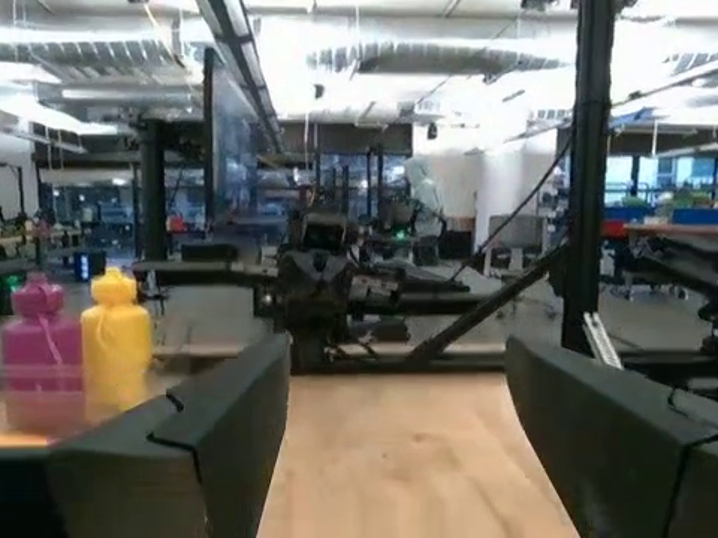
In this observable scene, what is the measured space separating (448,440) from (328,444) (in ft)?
0.45

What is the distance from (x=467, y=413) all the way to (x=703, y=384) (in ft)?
1.52

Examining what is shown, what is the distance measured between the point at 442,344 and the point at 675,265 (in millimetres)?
492

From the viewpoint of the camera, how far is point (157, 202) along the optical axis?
3.691 ft

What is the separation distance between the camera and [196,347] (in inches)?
33.14

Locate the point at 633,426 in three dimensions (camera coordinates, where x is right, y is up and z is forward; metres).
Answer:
(0.038, -0.022, 0.069)

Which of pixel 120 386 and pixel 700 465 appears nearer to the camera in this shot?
pixel 700 465

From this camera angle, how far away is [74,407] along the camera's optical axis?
21.57 inches

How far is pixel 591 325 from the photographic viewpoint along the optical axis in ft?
2.50

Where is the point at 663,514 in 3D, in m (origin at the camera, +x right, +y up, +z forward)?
(0.040, -0.032, 0.064)

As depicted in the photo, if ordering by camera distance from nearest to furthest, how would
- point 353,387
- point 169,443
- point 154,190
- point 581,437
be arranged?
point 169,443, point 581,437, point 353,387, point 154,190

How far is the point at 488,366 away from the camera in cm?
79.1

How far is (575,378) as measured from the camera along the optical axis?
8.2 centimetres

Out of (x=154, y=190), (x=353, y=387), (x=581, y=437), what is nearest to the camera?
(x=581, y=437)

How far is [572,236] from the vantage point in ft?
2.54

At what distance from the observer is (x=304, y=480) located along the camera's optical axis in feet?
1.52

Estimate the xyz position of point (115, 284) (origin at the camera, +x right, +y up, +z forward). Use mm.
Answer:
(-306, -20, 593)

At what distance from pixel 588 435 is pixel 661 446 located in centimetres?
1.6

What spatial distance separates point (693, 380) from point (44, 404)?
95.7cm

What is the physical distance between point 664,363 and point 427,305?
0.47m

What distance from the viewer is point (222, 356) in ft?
2.63

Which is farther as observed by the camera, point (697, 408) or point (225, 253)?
point (225, 253)

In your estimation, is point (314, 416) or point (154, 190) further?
point (154, 190)
